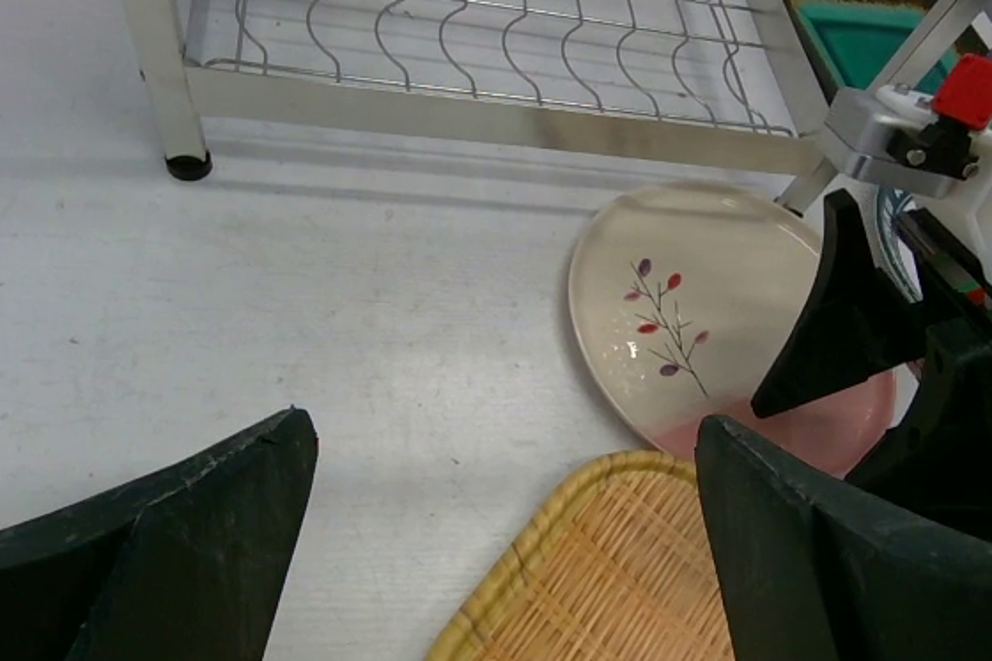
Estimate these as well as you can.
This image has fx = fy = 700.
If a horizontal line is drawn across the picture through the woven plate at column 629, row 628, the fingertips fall above it.
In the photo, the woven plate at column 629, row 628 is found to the right of the gripper.
